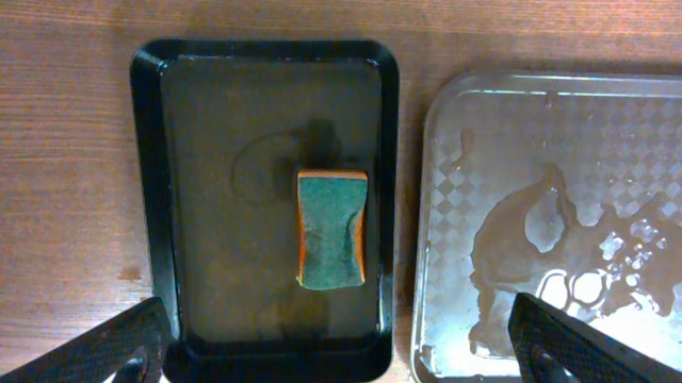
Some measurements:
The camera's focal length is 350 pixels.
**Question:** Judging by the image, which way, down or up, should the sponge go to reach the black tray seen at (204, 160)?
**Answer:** up

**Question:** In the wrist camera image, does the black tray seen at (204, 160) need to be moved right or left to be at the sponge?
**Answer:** right

